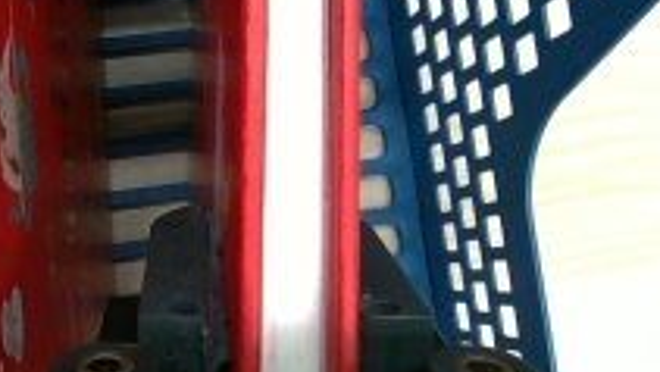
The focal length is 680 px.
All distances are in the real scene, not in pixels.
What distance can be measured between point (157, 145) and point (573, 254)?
8.28 inches

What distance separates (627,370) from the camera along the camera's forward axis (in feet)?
1.179

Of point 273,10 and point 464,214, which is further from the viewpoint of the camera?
point 464,214

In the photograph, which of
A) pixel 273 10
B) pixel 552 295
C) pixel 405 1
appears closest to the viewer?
pixel 273 10

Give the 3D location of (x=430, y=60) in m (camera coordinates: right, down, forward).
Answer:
(0.041, -0.053, 0.307)

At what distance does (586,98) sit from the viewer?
0.373 meters

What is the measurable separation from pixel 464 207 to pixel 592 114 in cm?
11.2

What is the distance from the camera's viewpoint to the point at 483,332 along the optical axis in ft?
0.965

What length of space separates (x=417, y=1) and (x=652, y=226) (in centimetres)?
17.0

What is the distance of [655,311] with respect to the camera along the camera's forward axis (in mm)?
368

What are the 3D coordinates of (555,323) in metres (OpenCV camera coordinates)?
(0.107, 0.068, 0.352)

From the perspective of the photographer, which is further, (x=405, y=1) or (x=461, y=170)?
(x=405, y=1)

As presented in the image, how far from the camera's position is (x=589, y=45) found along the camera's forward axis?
0.217m

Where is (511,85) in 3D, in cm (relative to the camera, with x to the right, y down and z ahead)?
(6.1, -3.4, 25.6)

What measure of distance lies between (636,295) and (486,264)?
0.412 feet

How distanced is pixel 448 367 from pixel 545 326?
7.41 inches

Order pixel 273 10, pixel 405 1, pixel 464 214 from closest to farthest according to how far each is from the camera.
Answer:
pixel 273 10 < pixel 464 214 < pixel 405 1

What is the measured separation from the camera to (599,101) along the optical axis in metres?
0.375

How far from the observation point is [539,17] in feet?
0.773

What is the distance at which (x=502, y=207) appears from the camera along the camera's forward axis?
10.52 inches

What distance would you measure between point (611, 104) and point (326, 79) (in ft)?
1.118

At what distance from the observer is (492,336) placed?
28.8 cm

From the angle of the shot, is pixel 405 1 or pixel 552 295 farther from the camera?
pixel 552 295
